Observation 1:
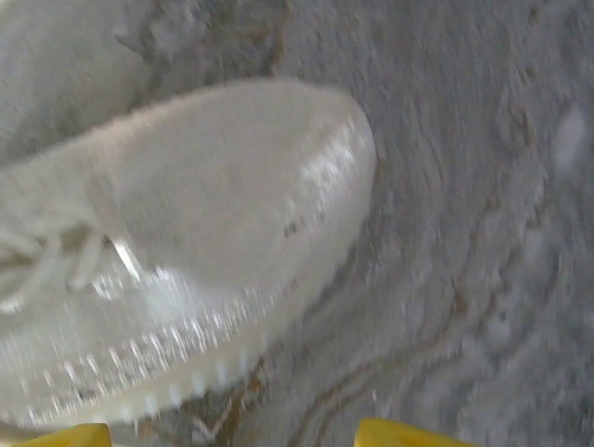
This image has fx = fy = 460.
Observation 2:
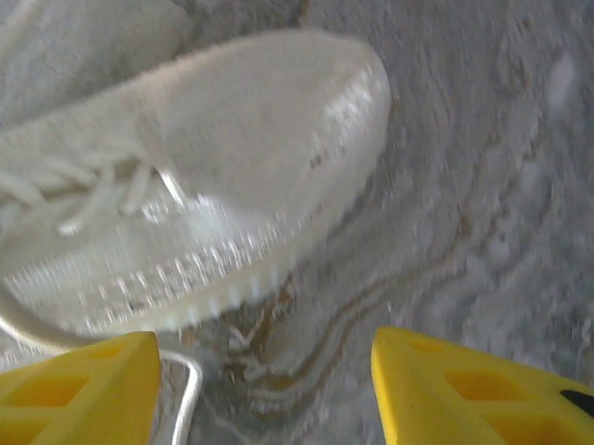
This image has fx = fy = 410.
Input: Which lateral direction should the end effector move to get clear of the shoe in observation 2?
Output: right
